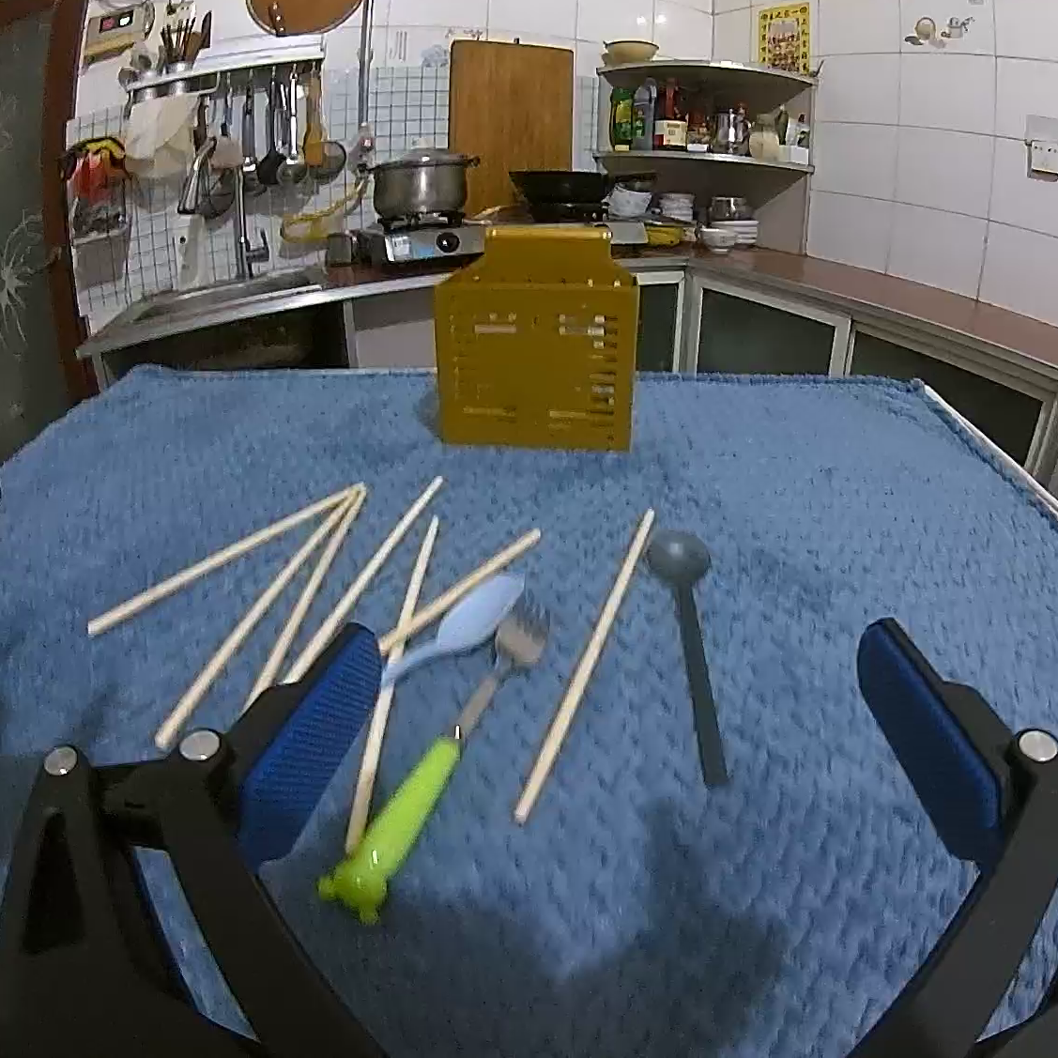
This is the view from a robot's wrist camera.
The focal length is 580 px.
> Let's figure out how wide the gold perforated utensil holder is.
14.9 centimeters
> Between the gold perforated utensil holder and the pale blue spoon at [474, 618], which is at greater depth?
the gold perforated utensil holder
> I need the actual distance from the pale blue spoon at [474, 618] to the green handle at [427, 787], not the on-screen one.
9.8 centimeters
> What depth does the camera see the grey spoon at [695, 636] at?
27.2 centimeters
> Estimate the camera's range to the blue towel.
40.7 centimeters
